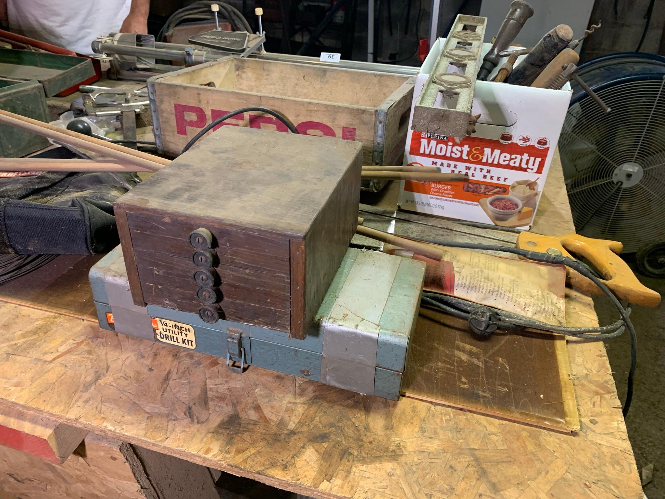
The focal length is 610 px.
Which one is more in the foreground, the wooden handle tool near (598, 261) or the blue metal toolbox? The blue metal toolbox.
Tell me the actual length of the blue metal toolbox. 0.334 metres.
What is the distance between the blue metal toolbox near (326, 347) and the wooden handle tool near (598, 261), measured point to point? 0.403 metres.
